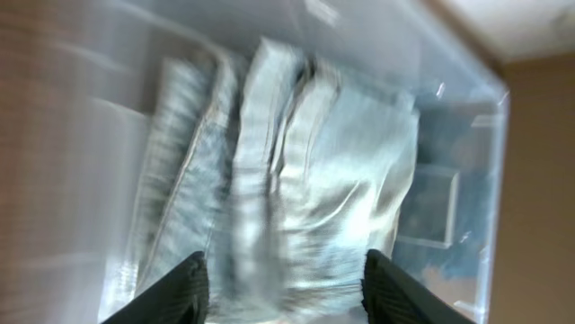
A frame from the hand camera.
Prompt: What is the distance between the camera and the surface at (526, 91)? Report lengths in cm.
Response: 68.9 cm

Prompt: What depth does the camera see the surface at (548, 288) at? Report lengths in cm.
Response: 64.7 cm

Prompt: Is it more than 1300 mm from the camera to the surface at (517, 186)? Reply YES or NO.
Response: NO

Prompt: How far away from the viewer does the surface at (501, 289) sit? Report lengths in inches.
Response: 27.7 in

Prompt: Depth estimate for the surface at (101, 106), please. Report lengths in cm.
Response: 18.5 cm

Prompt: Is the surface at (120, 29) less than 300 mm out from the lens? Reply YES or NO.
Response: YES

